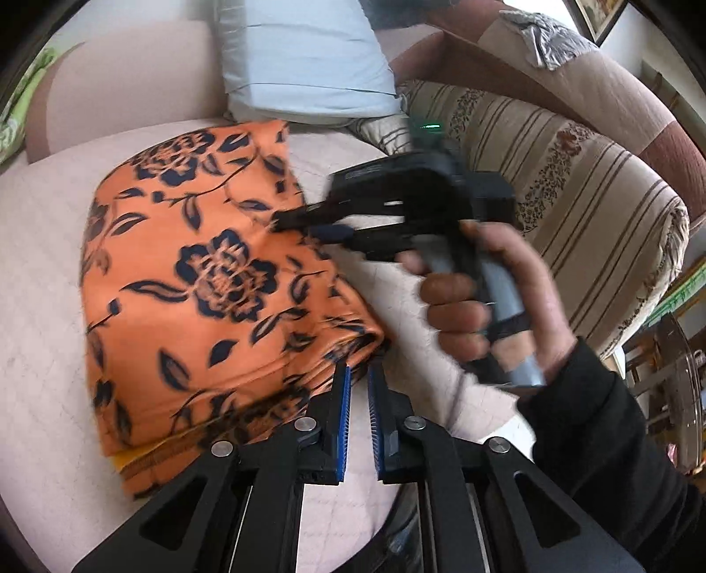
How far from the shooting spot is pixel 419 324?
26.1cm

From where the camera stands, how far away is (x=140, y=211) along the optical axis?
0.152m

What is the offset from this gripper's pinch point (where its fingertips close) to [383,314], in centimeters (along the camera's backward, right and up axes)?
(-12.3, 2.9, 1.8)

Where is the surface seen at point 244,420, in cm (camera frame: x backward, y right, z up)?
(-15.0, -6.9, -7.9)

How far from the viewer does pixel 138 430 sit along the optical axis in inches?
4.40

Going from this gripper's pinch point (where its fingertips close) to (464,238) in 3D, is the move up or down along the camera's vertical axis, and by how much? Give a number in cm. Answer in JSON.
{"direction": "up", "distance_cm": 7.0}

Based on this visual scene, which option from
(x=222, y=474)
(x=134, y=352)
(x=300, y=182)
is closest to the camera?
(x=222, y=474)

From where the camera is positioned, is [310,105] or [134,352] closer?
[134,352]

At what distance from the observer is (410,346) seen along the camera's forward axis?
0.798ft

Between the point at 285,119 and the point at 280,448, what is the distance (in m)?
0.461

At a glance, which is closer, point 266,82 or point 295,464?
point 295,464

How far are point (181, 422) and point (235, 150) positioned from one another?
216 mm

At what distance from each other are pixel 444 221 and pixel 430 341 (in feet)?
0.447

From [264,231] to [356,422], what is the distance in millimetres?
165

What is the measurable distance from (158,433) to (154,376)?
3.7 centimetres

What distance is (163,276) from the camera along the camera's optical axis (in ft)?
0.493

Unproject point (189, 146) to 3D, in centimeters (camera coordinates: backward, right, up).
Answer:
(-17.7, -14.2, 13.1)

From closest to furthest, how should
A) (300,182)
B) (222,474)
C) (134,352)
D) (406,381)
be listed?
(222,474), (134,352), (406,381), (300,182)

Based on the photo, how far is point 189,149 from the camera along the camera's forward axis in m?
0.177

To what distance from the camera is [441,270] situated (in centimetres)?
16.0

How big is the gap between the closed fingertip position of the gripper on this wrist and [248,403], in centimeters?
7.8

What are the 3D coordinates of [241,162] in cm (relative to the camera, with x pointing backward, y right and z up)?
(-19.8, -9.5, 11.5)

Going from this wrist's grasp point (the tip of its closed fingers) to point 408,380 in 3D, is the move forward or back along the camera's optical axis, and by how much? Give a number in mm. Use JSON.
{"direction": "forward", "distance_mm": 93}

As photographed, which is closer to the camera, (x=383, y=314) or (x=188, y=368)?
(x=188, y=368)

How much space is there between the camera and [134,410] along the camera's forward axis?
115mm

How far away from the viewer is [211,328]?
156 mm
